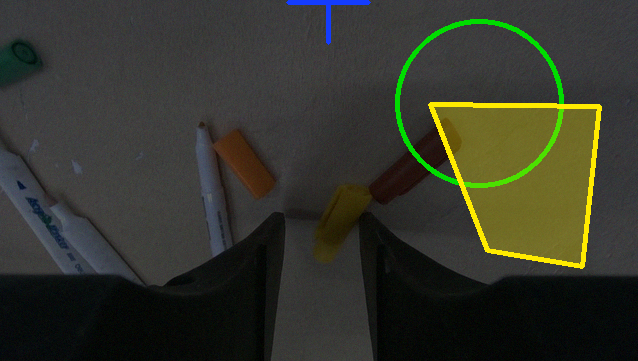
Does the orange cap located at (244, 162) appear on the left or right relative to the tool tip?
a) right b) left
b) left

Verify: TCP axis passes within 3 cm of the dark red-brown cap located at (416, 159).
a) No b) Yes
a) No

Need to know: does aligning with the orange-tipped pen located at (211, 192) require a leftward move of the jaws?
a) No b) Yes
b) Yes

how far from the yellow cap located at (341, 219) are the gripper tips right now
0.9 cm

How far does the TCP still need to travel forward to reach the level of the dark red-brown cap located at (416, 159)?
0.5 cm

